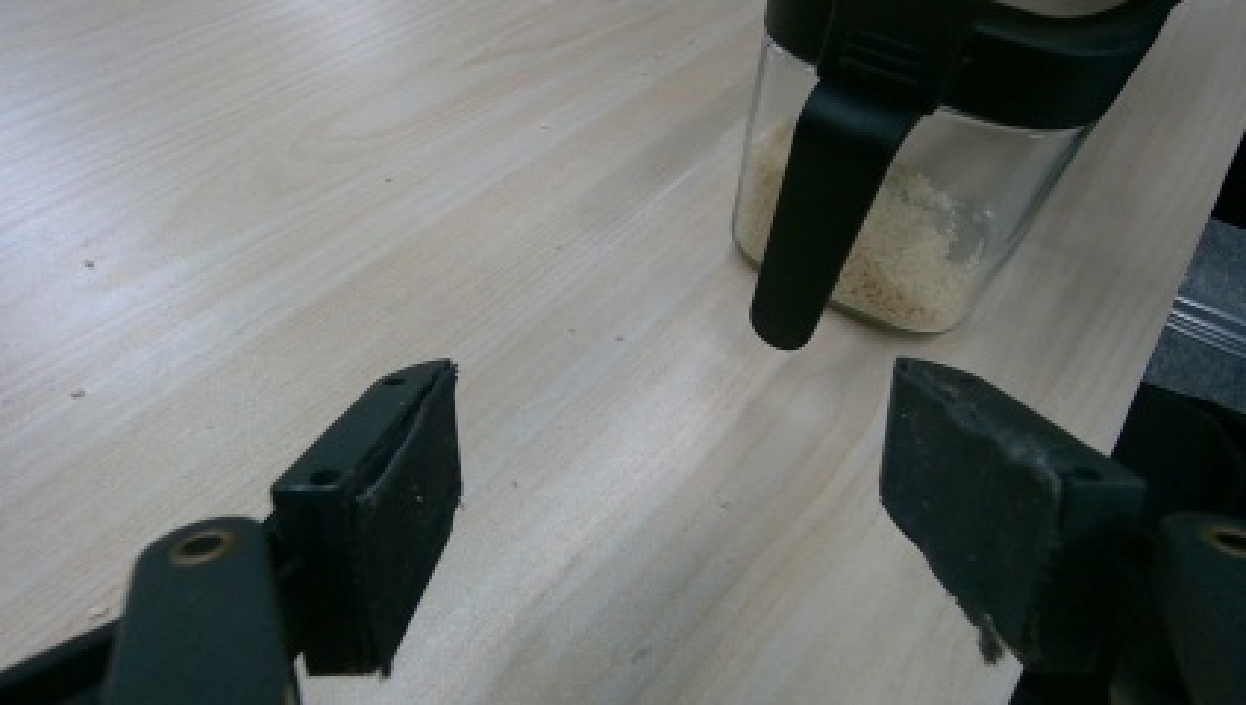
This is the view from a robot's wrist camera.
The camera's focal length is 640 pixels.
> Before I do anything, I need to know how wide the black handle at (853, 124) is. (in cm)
The physical width of the black handle at (853, 124) comes out to 1.7 centimetres.
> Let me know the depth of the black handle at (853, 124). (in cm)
The camera sees the black handle at (853, 124) at a depth of 11.5 centimetres.
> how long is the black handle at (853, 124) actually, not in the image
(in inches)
Measured end to end, the black handle at (853, 124) is approximately 2.2 inches.
